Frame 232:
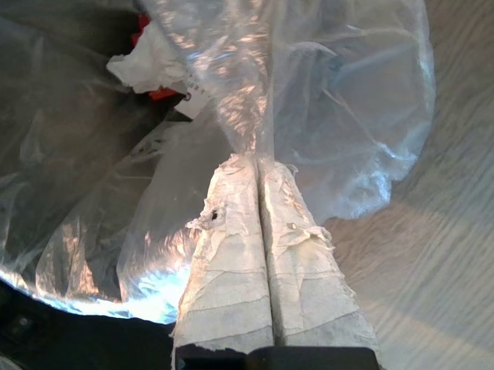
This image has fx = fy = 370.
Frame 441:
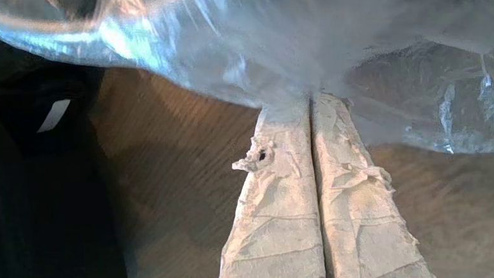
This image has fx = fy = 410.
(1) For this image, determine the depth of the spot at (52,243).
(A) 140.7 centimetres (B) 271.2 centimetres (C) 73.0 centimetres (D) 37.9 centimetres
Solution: D
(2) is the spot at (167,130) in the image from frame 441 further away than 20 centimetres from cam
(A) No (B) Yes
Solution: B
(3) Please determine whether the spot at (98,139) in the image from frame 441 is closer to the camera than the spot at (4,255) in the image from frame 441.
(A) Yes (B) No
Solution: B
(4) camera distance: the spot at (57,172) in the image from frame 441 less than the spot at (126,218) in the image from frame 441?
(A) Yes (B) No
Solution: A
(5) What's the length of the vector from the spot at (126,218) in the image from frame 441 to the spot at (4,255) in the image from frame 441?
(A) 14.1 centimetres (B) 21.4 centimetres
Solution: B
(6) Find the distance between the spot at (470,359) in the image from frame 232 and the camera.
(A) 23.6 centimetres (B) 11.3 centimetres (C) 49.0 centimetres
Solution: C
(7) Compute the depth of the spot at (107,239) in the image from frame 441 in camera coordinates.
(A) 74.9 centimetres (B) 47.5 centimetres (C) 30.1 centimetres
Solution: B
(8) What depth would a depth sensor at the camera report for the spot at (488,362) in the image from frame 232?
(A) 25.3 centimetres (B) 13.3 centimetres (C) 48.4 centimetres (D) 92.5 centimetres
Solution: C
